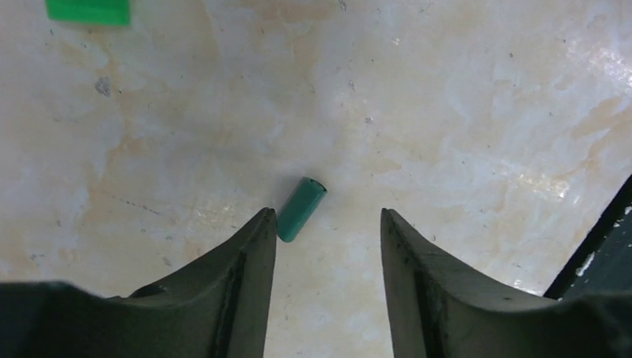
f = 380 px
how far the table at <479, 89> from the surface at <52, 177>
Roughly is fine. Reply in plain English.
Around 19cm, point to point.

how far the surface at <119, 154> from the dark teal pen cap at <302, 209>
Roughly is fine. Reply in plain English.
Around 8cm, point to point.

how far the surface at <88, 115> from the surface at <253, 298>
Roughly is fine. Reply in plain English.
Around 11cm, point to point.

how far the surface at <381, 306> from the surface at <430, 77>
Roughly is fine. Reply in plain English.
Around 13cm, point to point.

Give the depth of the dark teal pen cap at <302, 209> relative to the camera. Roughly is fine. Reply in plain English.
About 18cm.

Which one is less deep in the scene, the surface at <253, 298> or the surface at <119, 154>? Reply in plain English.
the surface at <253, 298>

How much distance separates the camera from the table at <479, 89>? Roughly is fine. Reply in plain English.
It's about 17cm away.

